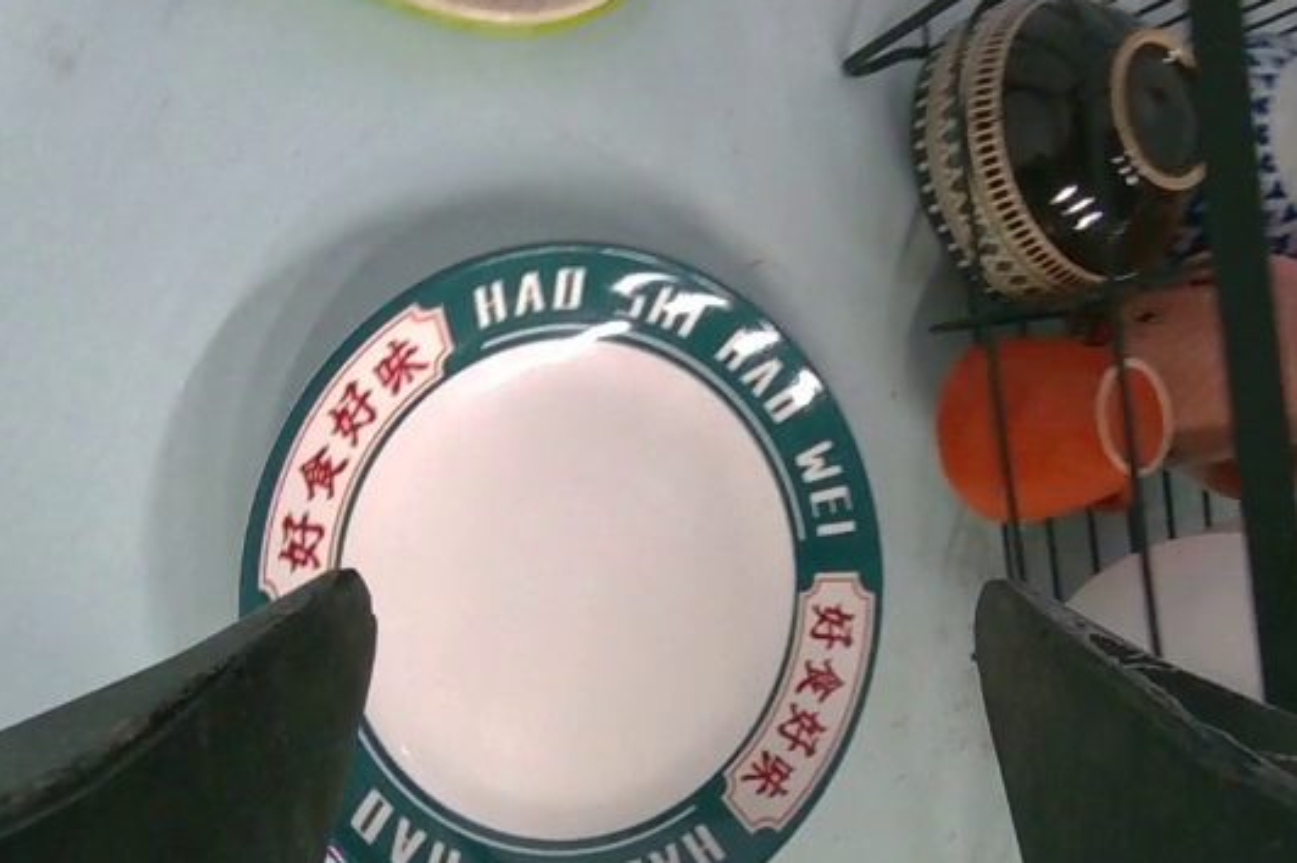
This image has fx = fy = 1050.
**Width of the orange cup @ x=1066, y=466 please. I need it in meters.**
0.074 meters

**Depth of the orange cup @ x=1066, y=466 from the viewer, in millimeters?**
332 millimeters

